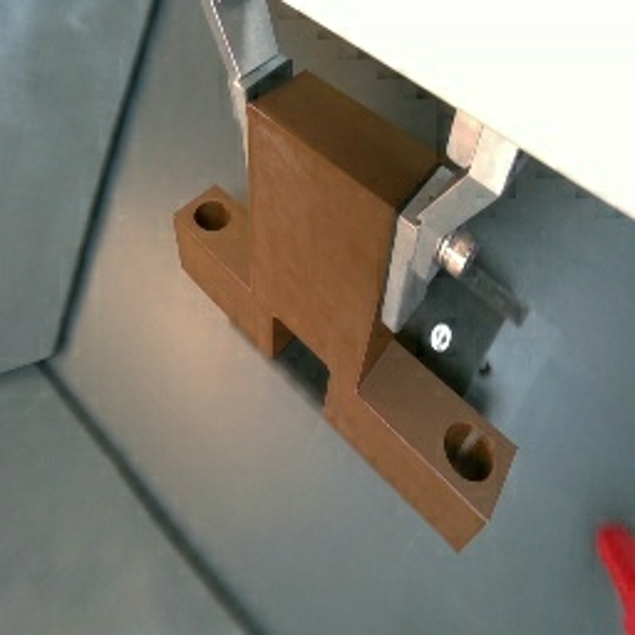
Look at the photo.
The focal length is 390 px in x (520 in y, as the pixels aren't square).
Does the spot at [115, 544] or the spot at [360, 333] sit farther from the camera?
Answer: The spot at [115, 544].
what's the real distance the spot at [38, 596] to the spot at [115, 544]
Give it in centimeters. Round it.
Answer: 5 centimeters.
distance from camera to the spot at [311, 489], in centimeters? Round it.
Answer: 25 centimeters.
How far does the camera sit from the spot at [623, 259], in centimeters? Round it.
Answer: 18 centimeters.
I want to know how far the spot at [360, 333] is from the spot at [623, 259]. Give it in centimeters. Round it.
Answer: 14 centimeters.
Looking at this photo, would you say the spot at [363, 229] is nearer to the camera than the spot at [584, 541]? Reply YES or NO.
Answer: YES.
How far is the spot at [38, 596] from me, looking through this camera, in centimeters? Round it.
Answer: 26 centimeters.
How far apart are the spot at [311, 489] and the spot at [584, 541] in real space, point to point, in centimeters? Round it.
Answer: 15 centimeters.
